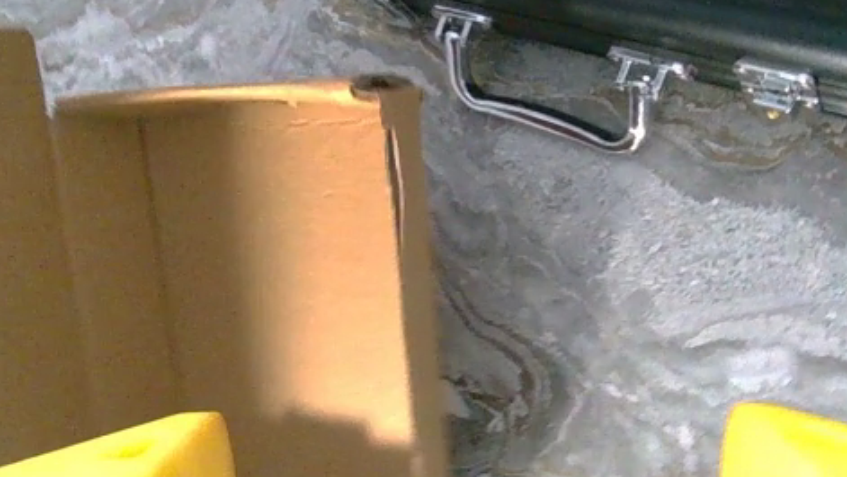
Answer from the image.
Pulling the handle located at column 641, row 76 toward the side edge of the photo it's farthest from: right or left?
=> left
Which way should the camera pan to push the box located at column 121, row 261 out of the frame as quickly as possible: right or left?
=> right
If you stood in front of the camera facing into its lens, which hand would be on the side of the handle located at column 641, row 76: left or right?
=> left
